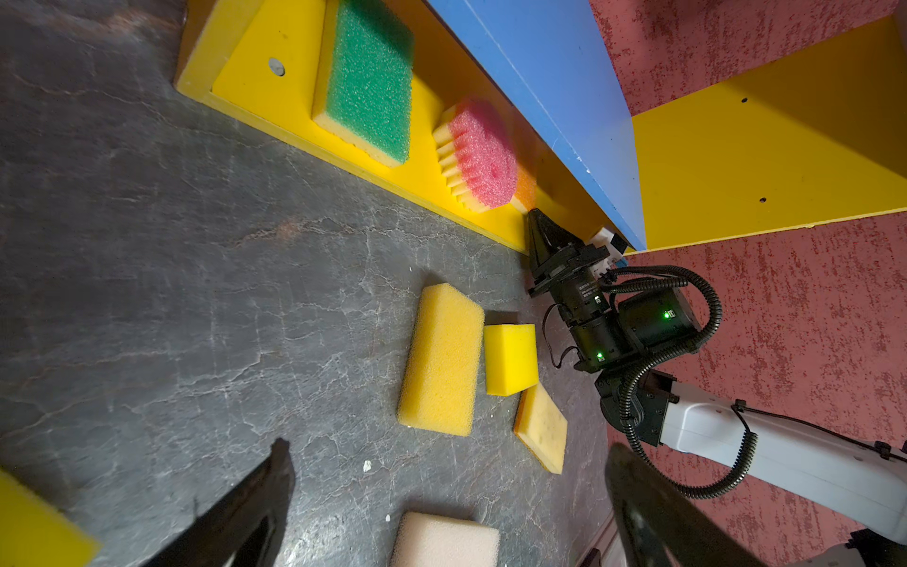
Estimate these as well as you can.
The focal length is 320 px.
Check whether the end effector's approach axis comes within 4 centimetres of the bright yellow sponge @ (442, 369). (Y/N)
N
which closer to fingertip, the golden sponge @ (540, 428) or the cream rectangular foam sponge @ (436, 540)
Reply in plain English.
My pick is the cream rectangular foam sponge.
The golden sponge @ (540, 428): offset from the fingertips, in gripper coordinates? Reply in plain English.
The TCP reaches the golden sponge @ (540, 428) after a tool-frame translation of 11.7 centimetres right, 24.5 centimetres down and 21.8 centimetres forward.
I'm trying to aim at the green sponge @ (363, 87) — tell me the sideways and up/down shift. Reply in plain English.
Slide 5.7 centimetres left and 10.1 centimetres up.
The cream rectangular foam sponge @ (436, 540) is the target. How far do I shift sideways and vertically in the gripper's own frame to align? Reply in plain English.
The gripper should go 0.9 centimetres left and 18.0 centimetres down.
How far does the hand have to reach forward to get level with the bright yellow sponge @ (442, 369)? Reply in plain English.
Around 14.4 centimetres to go.
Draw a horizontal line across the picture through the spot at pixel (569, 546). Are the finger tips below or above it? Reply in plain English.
In the picture, the finger tips are above the spot at pixel (569, 546).
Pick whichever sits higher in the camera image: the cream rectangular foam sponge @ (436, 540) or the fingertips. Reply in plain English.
The fingertips are higher in the camera image.
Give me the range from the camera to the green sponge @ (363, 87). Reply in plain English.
22.3 centimetres or so.
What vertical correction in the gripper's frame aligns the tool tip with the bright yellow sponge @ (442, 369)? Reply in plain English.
For the arm to point straight at the bright yellow sponge @ (442, 369), its up/down shift in gripper coordinates is 9.1 centimetres down.
